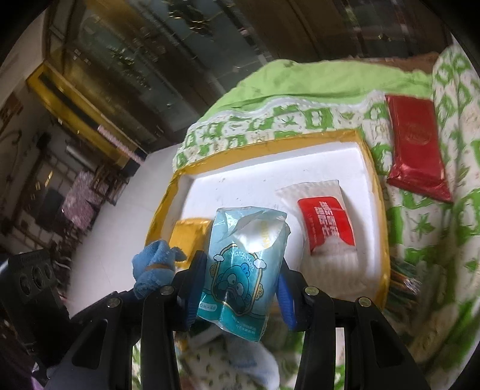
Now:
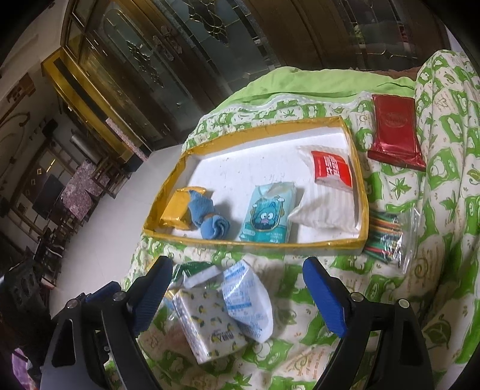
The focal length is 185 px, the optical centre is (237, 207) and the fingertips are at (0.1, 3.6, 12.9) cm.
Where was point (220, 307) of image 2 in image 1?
[228, 361]
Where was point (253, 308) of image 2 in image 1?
[258, 367]
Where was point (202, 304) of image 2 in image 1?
[209, 362]
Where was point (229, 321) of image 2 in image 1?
[237, 372]
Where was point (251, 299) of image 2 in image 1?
[256, 359]
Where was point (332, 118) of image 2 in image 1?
[346, 133]
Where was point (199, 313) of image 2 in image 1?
[206, 374]
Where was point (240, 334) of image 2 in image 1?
[248, 381]
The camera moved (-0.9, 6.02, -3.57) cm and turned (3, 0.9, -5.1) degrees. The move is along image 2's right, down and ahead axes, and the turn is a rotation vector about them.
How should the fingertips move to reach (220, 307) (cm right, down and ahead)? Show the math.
In image 1: (228, 361)
Lens distortion: too large to triangulate
Depth by eye ≈ 16.4 cm
Right of the camera ≈ -1.6 cm
Down from the camera ≈ 10.0 cm
From the fingertips = (right, down, depth) - fingertips = (-1.6, 10.0, 16.4) - (0.1, 3.6, 12.9) = (-1.7, 6.4, 3.5) cm
Between the fingers? no
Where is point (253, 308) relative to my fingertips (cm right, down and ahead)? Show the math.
In image 1: (258, 367)
Lens distortion: too large to triangulate
Depth by eye ≈ 14.5 cm
Right of the camera ≈ 1.4 cm
Down from the camera ≈ 9.0 cm
From the fingertips = (right, down, depth) - fingertips = (1.4, 9.0, 14.5) - (0.1, 3.6, 12.9) = (1.3, 5.4, 1.6) cm
Between the fingers? no
